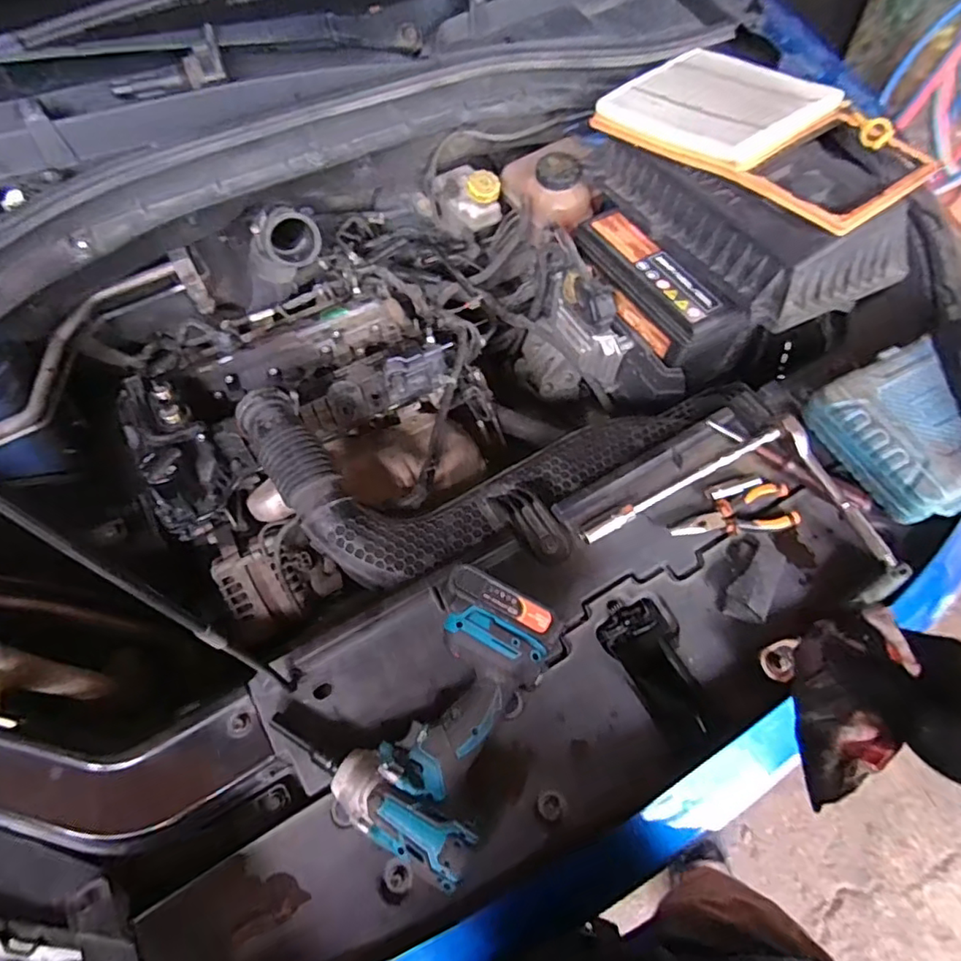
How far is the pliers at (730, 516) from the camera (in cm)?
63.1
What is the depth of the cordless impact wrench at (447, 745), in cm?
50.4
